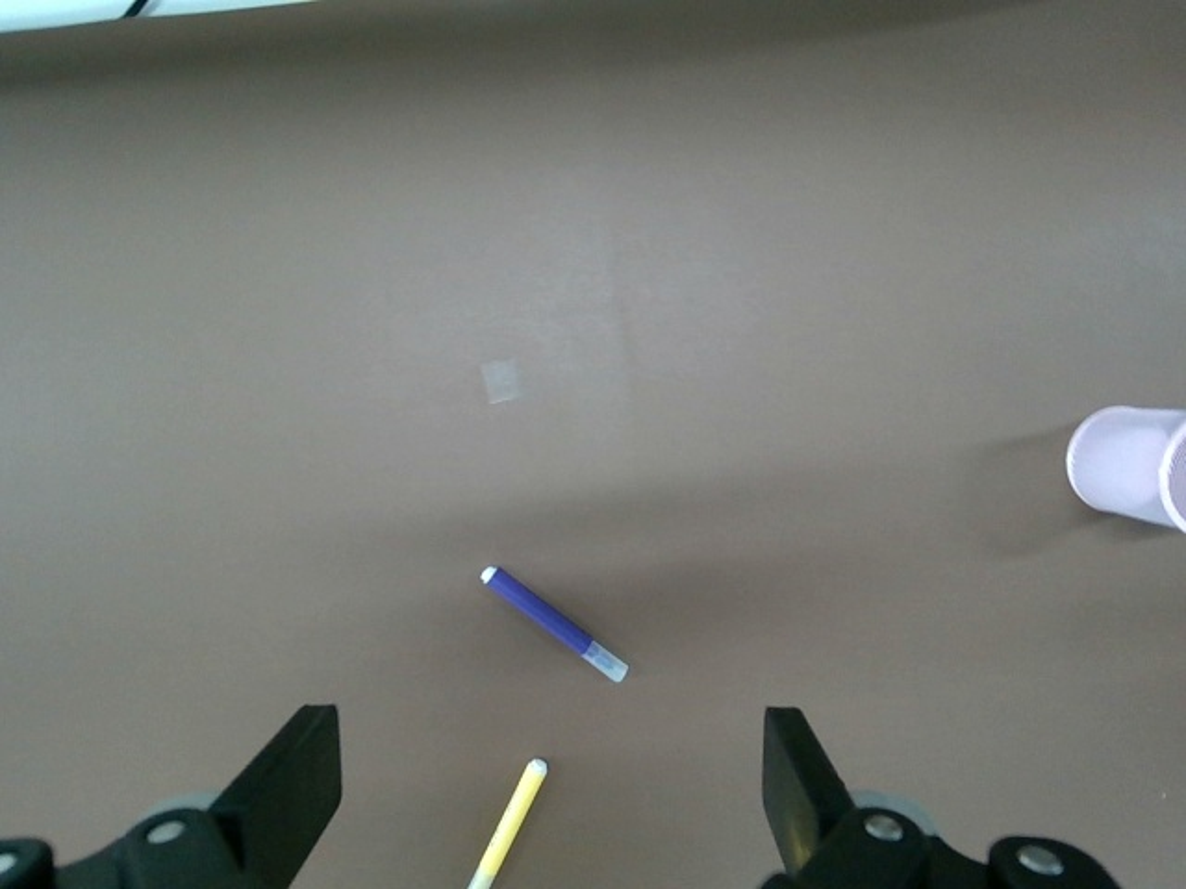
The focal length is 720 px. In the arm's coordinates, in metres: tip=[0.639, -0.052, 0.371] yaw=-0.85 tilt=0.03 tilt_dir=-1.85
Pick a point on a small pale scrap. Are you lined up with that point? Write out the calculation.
Small pale scrap: at (501, 375)
Spot straight below the gripper: (578, 480)
Error right in the picture ≈ -0.055 m
Error up in the picture ≈ 0.079 m
Picture right, in the arm's axes = (cos(yaw), sin(yaw)) = (cos(-0.85), sin(-0.85)) = (0.660, -0.751)
Picture up, in the arm's axes = (-sin(yaw), cos(yaw)) = (0.751, 0.660)
Move = error right * picture right + error up * picture up = -0.055 * (0.660, -0.751) + 0.079 * (0.751, 0.660) = (0.023, 0.093) m
Goal = tip + move = (0.639, -0.052) + (0.023, 0.093) = (0.662, 0.041) m
Distance to move = sqrt(0.023^2 + 0.093^2) = 0.096 m
Lined up (within 0.02 m)? 0.096 >= 0.02, so no
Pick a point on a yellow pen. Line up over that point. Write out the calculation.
Yellow pen: at (538, 769)
Spot straight below the gripper: (578, 480)
Error right in the picture ≈ -0.034 m
Error up in the picture ≈ -0.224 m
Picture right, in the arm's axes = (cos(yaw), sin(yaw)) = (cos(-0.85), sin(-0.85)) = (0.660, -0.751)
Picture up, in the arm's axes = (-sin(yaw), cos(yaw)) = (0.751, 0.660)
Move = error right * picture right + error up * picture up = -0.034 * (0.660, -0.751) + (-0.224) * (0.751, 0.660) = (-0.191, -0.122) m
Goal = tip + move = (0.639, -0.052) + (-0.191, -0.122) = (0.448, -0.174) m
Distance to move = sqrt((-0.191)^2 + (-0.122)^2) = 0.227 m
Lined up before moving (within 0.02 m)? 0.227 >= 0.02, so no
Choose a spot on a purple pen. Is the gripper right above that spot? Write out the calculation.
Purple pen: at (495, 578)
Spot straight below the gripper: (578, 480)
Error right in the picture ≈ -0.063 m
Error up in the picture ≈ -0.072 m
Picture right, in the arm's axes = (cos(yaw), sin(yaw)) = (cos(-0.85), sin(-0.85)) = (0.660, -0.751)
Picture up, in the arm's axes = (-sin(yaw), cos(yaw)) = (0.751, 0.660)
Move = error right * picture right + error up * picture up = -0.063 * (0.660, -0.751) + (-0.072) * (0.751, 0.660) = (-0.096, 0.000) m
Goal = tip + move = (0.639, -0.052) + (-0.096, 0.000) = (0.543, -0.052) m
Distance to move = sqrt((-0.096)^2 + 0.000^2) = 0.096 m
Lined up (within 0.02 m)? 0.096 >= 0.02, so no
